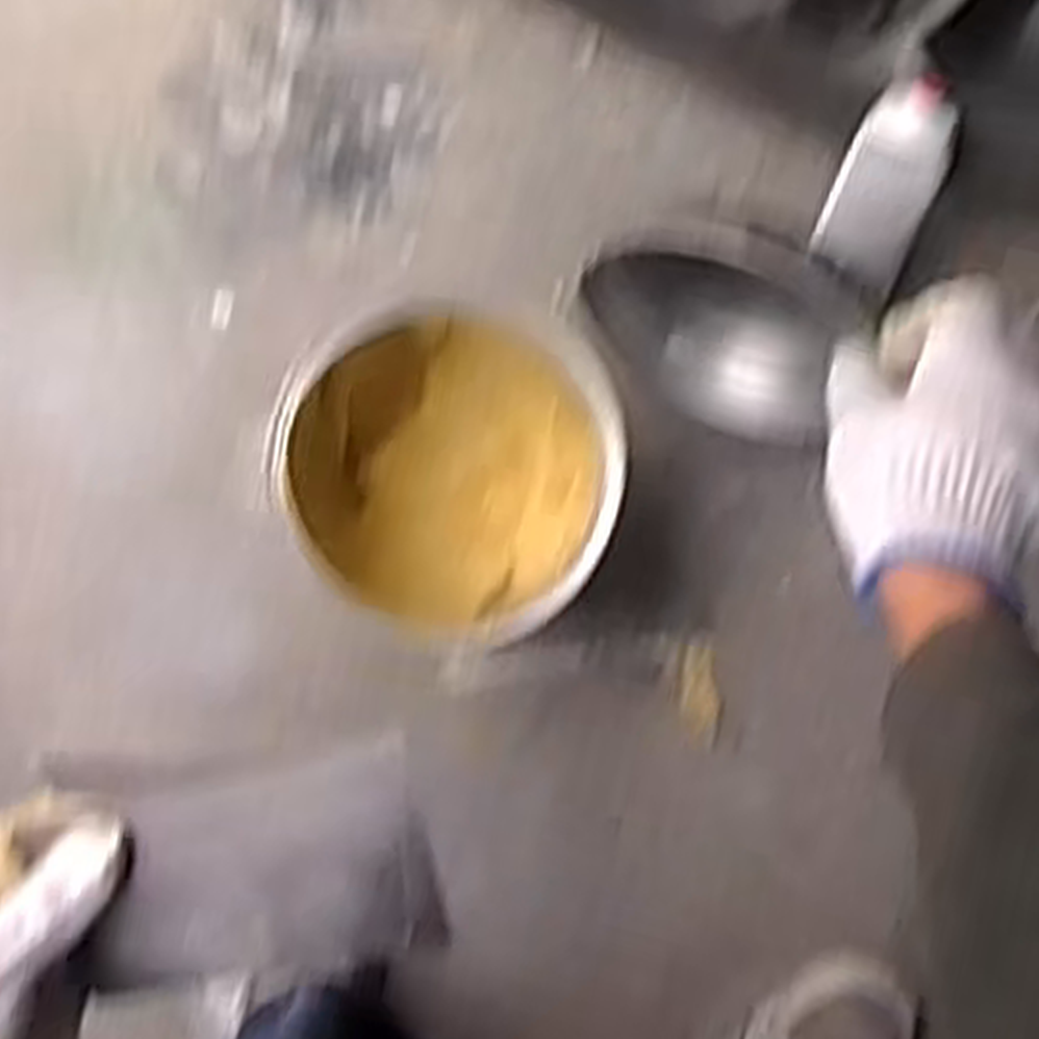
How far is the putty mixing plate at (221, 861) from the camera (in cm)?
49.3
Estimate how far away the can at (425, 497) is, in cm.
72.4
